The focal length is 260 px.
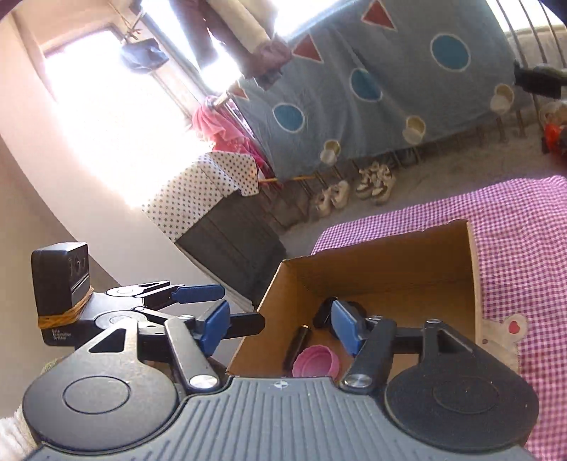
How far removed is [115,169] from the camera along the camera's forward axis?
1.405 meters

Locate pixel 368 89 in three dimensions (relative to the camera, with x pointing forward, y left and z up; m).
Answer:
(1.172, -0.454, 0.793)

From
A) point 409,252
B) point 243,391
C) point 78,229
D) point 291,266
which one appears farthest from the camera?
point 78,229

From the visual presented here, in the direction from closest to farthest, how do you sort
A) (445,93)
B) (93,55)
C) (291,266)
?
(291,266) < (445,93) < (93,55)

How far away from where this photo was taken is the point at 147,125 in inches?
64.19

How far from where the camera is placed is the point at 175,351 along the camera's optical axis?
7.0 cm

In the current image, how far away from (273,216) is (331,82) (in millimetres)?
1017

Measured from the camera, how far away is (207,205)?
3.956ft

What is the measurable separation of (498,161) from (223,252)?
1.470 metres

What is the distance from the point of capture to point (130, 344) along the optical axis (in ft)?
0.219

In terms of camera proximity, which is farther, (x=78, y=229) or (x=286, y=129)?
(x=286, y=129)

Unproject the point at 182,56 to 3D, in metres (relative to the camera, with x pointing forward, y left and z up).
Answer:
(1.684, 0.817, 1.526)

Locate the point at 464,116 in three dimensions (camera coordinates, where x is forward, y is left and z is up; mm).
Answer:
(1010, -938, 641)

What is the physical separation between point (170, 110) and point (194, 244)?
1.327m

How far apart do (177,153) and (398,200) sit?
4.789 ft

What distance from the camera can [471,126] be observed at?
1026 mm

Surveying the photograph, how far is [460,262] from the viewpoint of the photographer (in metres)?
0.279

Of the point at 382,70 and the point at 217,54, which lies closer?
the point at 217,54

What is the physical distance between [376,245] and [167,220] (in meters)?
0.968

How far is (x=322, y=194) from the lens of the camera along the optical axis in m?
1.671

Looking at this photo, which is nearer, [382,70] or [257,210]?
[382,70]

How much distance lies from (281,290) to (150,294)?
0.782 feet

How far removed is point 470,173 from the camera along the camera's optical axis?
3.441 feet
